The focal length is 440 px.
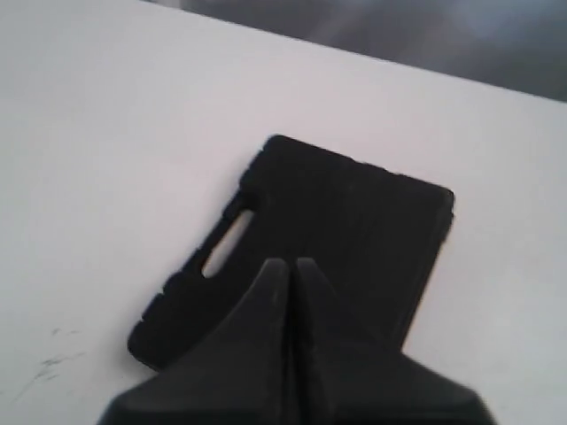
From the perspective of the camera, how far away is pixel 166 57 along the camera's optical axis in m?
0.644

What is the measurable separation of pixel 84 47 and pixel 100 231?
329 millimetres

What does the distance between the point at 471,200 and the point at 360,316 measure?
20.9 cm

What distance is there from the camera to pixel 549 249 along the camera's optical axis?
45.3 cm

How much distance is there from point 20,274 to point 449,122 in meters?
0.527

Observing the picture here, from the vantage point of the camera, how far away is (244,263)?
0.405 m

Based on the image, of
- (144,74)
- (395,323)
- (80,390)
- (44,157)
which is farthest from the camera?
(144,74)

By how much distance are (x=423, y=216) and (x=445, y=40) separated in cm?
31.2

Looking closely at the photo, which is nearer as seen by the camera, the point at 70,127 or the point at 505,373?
the point at 505,373

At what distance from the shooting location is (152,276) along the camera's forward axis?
18.32 inches

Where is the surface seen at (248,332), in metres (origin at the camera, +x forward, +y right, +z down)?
(0.079, -0.006, 0.025)

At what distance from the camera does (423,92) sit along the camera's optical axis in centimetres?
57.7

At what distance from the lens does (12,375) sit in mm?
421

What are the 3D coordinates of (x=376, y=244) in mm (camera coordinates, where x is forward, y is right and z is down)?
(406, 88, 47)

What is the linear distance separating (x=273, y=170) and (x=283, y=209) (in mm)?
50

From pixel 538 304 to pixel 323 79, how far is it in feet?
1.217

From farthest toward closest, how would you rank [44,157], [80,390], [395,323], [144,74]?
[144,74] > [44,157] > [80,390] > [395,323]

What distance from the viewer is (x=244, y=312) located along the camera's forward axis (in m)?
0.087

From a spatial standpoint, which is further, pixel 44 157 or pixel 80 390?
pixel 44 157

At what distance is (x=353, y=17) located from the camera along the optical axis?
64.1 centimetres

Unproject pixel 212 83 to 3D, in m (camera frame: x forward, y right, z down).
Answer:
(0.609, -0.098, -0.154)

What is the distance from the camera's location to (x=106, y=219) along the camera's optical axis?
0.505 m
